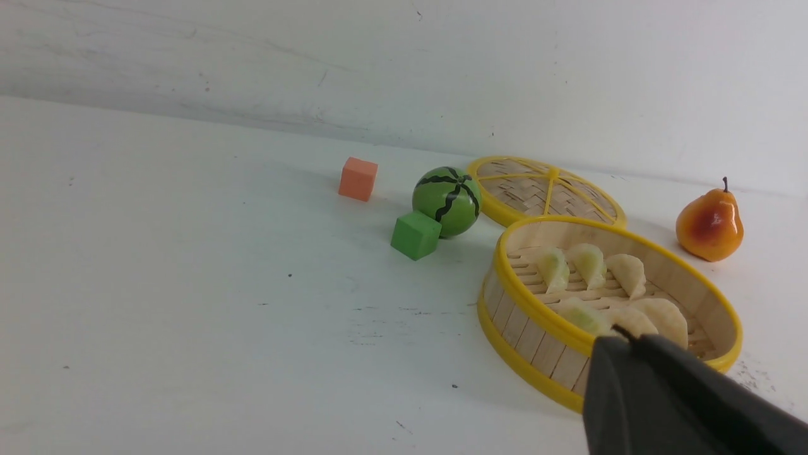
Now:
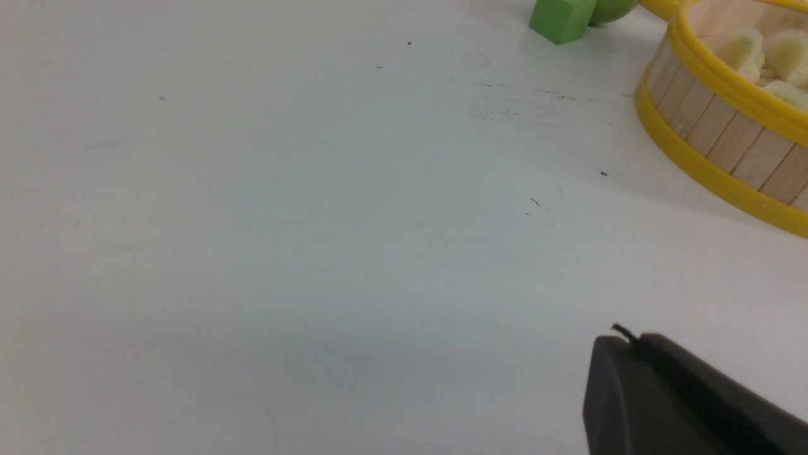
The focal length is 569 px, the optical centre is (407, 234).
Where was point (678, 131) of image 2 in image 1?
[509, 340]
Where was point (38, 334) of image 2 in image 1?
out of view
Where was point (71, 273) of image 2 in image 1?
out of view
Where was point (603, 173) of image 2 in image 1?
[454, 385]
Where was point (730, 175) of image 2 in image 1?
[549, 379]
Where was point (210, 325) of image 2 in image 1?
out of view
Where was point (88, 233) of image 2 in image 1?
out of view
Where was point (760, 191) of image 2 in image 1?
[572, 391]
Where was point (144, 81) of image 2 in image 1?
[51, 350]
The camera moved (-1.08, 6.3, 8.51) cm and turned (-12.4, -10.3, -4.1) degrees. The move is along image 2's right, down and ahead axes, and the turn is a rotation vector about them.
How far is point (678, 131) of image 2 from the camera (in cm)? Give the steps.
Same point in image 1: (509, 340)
Lens distortion: small
Without the rotation = (509, 340) rotated by (12.4, 10.3, 4.1) degrees = (613, 228)
Parallax in y = 228 - 131 = 97 px
Pixels from centre = 228 - 234 = -6 px
Depth = (focal length * move down - pixels from centre * move ahead) / parallax = (569 * 6.3 - (-6) * 8.51) / 97 = (3584.7 - (-51.06)) / 97 = 3635.76 / 97 = 37.5 cm
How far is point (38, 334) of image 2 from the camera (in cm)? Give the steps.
Same point in image 1: out of view, so can't triangulate
Depth by eye: about 20.3 cm
